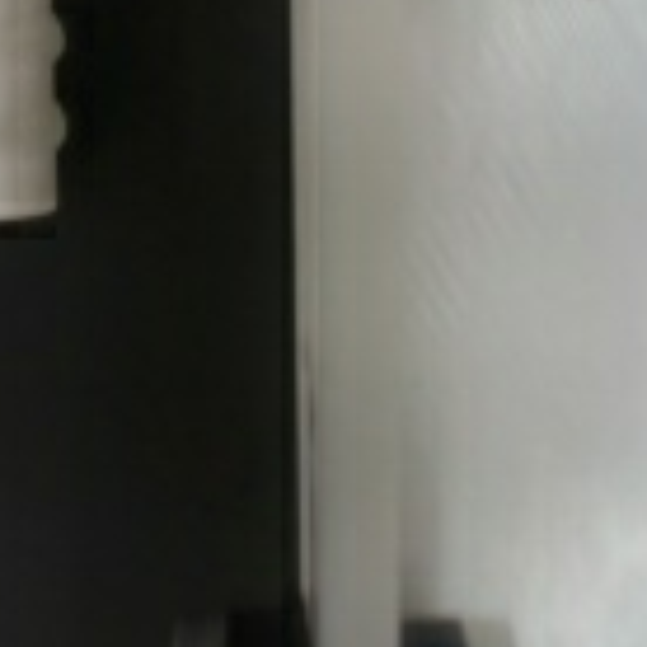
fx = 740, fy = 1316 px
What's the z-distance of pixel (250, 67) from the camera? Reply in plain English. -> Seen from the camera, pixel (250, 67) lies at a depth of 0.155m.
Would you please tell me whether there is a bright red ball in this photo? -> No, there is no bright red ball in view.
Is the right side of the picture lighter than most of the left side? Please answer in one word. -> Yes
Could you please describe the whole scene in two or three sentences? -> This is a blurry close-up split into a very dark area on the left and a pale grey, slightly shiny-looking area on the right, with a greyish vertical strip between them. A light-coloured piece with a bumpy edge shows at the upper left. A few small, indistinct dark and pale shapes appear along the bottom edge.
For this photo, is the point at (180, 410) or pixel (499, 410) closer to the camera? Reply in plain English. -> Of the point at (180, 410) and pixel (499, 410), the lower depth value goes to pixel (499, 410).
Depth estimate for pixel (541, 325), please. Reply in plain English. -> Along the camera's viewing axis, pixel (541, 325) is 0.139m out.
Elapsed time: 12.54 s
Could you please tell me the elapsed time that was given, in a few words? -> 12.54 seconds
